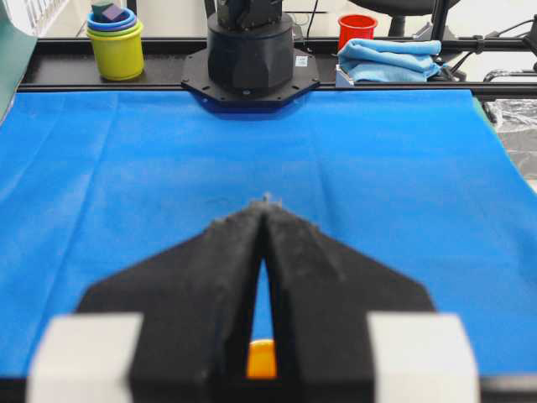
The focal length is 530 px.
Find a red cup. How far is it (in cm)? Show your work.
Pixel: (357, 28)
Edges: (340, 32), (373, 32)
Size in the image = 373 - 340 = 33 px
Real size ≈ 5.9 cm
Distance = focal length × real size / size in the image = 530 × 5.9 / 33 = 94.8 cm
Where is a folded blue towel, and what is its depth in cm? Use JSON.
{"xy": [390, 59], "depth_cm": 87.5}
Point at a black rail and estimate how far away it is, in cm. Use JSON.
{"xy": [100, 86], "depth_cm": 84.6}
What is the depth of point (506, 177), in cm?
66.0
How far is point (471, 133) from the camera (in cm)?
74.7
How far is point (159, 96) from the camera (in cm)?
83.1
